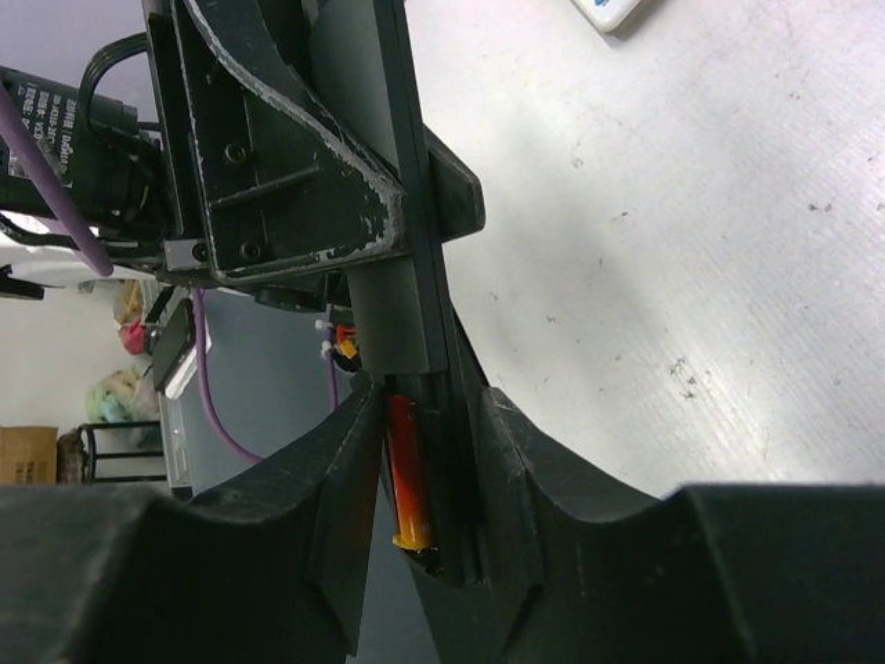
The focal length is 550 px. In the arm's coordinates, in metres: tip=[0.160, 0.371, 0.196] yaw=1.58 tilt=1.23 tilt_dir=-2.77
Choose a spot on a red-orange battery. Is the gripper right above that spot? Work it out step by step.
Red-orange battery: pixel (407, 464)
Going straight down, the gripper lands at: (428, 398)
Error right in the picture ≈ 0.001 m
Error up in the picture ≈ -0.017 m
Picture right, in the arm's axes = (cos(yaw), sin(yaw)) = (cos(1.58), sin(1.58)) = (-0.009, 1.000)
Picture up, in the arm's axes = (-sin(yaw), cos(yaw)) = (-1.000, -0.009)
Move = error right × picture right + error up × picture up = 0.001 × (-0.009, 1.000) + (-0.017) × (-1.000, -0.009) = (0.017, 0.001) m
New position = tip + move = (0.160, 0.371) + (0.017, 0.001) = (0.177, 0.372) m
Length of the move = √(0.017² + 0.001²) = 0.017 m
Lined up (within 0.02 m)? 0.017 < 0.02, so yes
